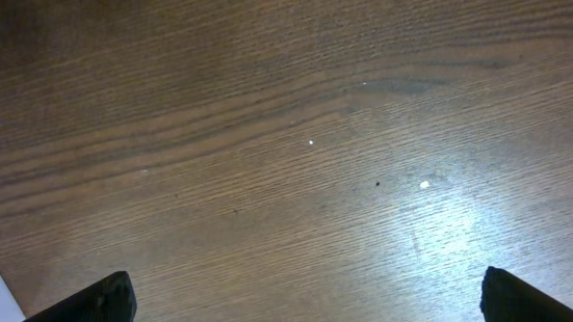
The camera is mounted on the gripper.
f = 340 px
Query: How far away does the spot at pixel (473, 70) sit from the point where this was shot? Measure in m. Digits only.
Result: 0.197
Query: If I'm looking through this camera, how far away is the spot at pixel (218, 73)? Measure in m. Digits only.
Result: 0.191
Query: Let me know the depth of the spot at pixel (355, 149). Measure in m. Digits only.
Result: 0.206
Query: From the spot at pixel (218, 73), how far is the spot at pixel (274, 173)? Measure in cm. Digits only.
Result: 6.7
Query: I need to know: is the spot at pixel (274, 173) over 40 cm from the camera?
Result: nope
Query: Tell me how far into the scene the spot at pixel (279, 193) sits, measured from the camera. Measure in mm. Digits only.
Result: 211
